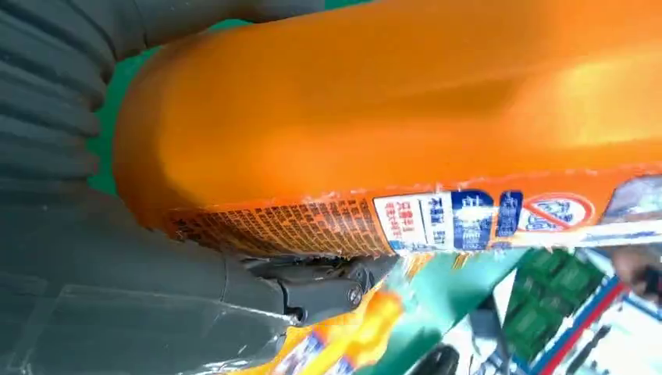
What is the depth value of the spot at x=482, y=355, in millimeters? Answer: 1029 mm.
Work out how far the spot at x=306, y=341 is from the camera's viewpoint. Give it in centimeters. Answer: 31.6 cm.
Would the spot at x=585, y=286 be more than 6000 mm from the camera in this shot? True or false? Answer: False.
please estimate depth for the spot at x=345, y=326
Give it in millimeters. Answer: 337 mm.
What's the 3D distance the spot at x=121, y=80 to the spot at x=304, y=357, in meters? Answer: 0.274 m.
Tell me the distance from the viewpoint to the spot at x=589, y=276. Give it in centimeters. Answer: 258.8 cm.
